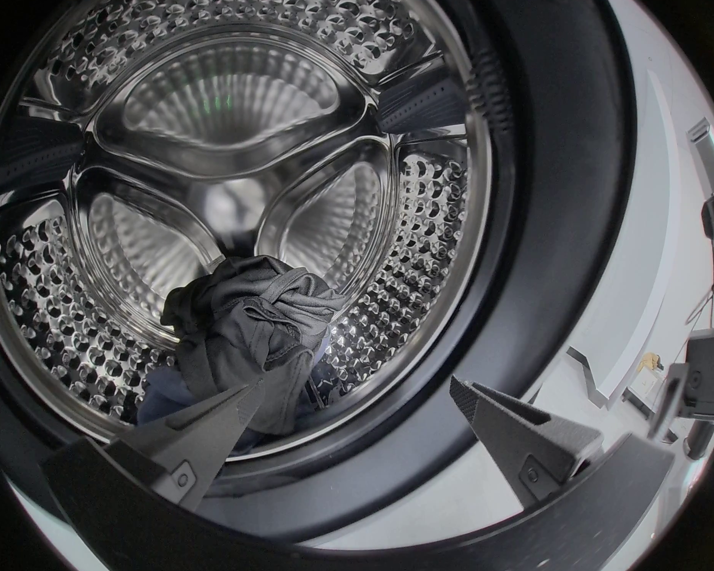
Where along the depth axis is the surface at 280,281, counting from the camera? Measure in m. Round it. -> about 0.18 m
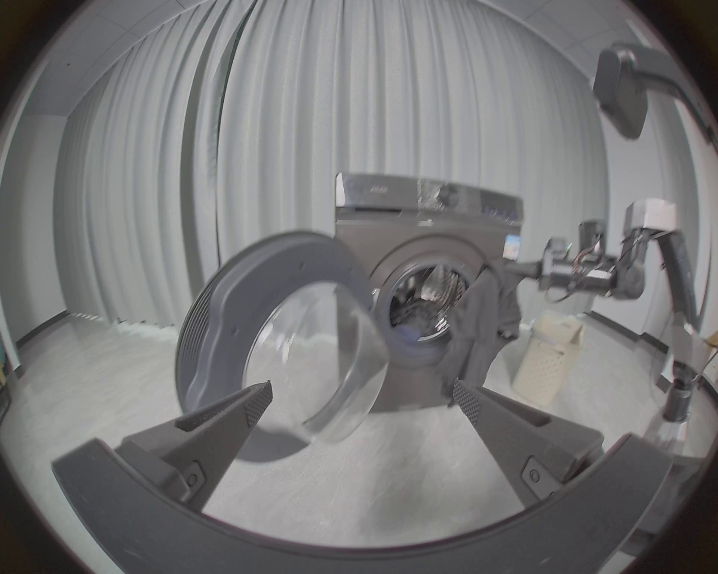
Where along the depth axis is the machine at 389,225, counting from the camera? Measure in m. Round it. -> about 0.49 m
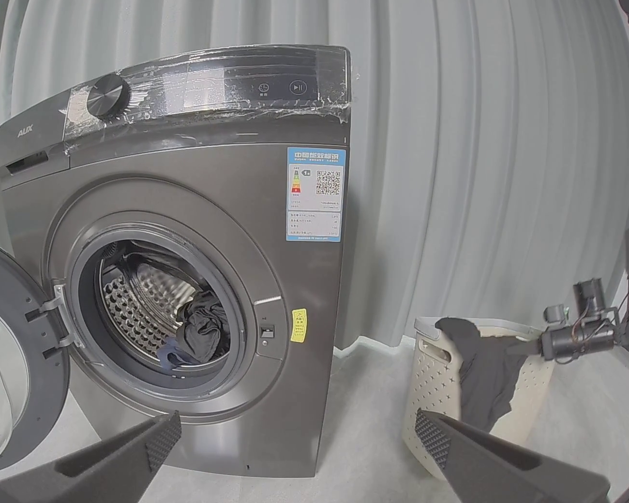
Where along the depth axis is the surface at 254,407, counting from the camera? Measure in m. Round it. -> about 0.39 m
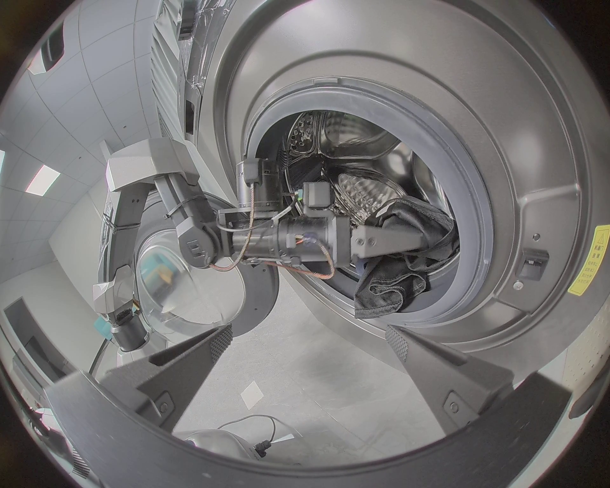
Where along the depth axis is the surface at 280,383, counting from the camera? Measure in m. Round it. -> about 0.49 m
